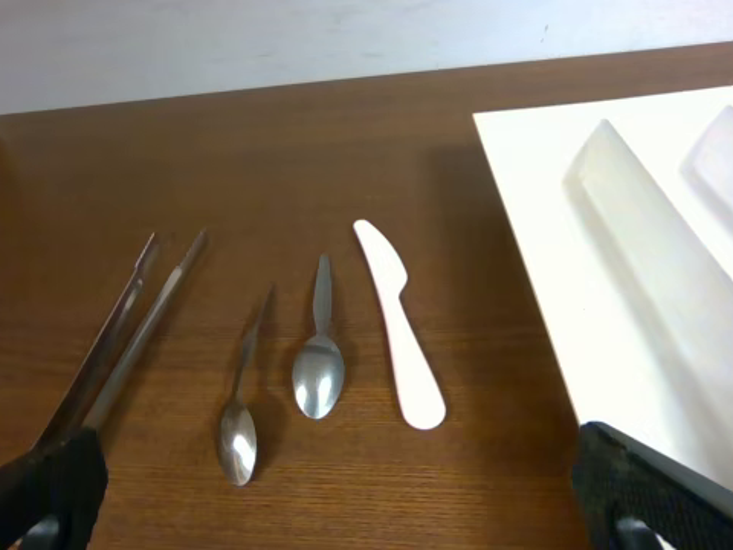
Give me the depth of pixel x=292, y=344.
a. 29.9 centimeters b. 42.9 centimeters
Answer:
a
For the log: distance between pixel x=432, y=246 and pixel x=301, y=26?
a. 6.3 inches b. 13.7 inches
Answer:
b
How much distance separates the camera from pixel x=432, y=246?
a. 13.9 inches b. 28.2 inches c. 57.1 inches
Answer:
a
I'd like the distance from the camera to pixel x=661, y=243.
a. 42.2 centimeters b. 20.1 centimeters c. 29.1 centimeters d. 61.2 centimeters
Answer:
c
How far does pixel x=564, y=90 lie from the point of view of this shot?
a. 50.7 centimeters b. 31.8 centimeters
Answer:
a
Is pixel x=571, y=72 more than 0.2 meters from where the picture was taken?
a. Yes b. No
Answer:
a
